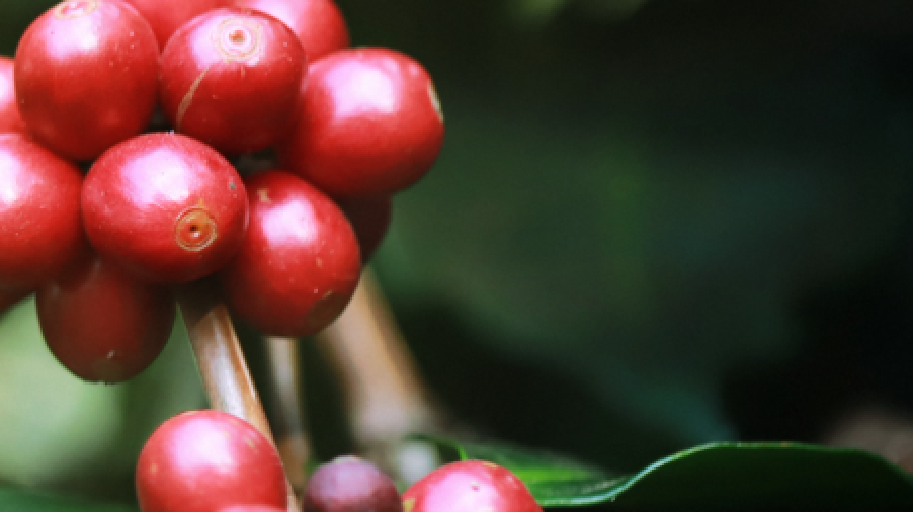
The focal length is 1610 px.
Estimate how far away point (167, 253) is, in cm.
13.0
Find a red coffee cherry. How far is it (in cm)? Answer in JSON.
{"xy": [365, 124], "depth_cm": 14.0}
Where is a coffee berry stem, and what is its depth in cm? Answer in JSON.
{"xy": [223, 361], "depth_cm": 13.5}
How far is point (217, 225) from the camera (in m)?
0.130
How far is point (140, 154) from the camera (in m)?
0.131
